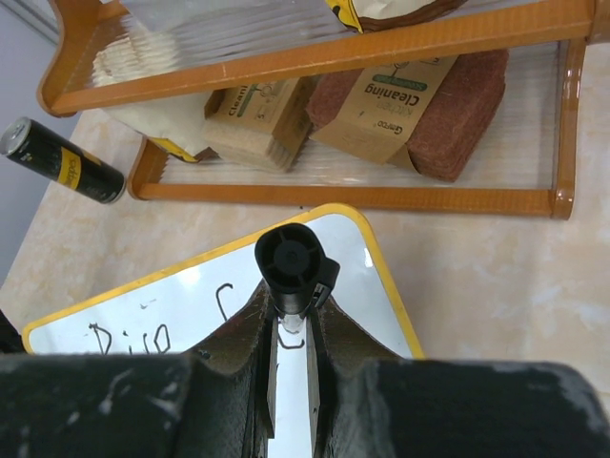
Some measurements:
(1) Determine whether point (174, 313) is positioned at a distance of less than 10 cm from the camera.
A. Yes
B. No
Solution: B
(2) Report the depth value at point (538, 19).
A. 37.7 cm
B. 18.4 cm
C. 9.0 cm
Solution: B
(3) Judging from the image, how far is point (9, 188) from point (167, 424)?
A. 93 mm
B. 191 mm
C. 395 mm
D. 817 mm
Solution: D
